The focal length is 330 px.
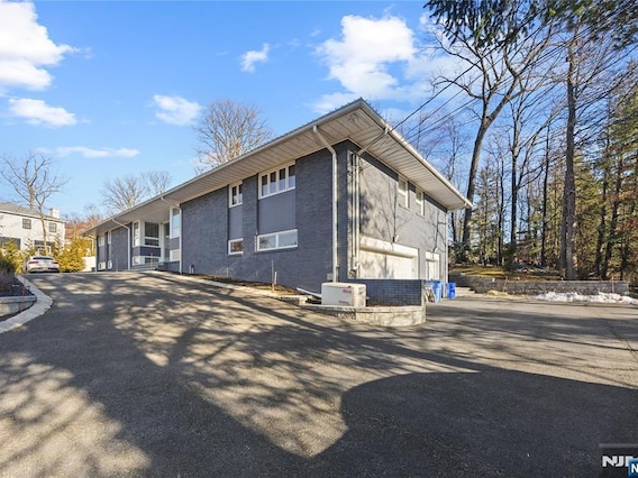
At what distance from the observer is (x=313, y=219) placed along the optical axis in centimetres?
1088

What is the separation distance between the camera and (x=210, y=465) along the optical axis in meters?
2.45

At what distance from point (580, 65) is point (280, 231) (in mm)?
9105

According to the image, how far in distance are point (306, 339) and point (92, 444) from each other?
3795 mm

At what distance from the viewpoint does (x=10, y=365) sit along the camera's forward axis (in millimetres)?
4149

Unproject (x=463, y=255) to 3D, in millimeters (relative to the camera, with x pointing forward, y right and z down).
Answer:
(26706, 11379, 1276)

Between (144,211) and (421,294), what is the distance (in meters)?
17.3

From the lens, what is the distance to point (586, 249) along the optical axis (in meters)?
23.8

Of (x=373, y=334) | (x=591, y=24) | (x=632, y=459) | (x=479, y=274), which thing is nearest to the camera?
(x=632, y=459)

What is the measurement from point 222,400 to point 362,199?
8447 millimetres

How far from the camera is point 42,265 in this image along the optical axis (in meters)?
20.9

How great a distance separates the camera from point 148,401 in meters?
3.40

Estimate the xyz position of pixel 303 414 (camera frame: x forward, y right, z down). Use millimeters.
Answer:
(3279, -151, 1723)

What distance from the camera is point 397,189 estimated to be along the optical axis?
1356 cm

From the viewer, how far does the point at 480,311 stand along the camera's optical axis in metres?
11.5

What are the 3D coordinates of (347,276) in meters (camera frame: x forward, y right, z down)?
(9.98, 0.84, 1.12)

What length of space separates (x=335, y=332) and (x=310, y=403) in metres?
3.33

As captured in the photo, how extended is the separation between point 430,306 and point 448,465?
10.4 m

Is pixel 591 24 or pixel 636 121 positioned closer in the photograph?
pixel 591 24

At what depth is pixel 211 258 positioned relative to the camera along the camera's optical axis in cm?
1521

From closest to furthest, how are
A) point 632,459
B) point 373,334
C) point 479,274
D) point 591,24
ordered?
point 632,459
point 591,24
point 373,334
point 479,274

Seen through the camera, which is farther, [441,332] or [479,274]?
[479,274]
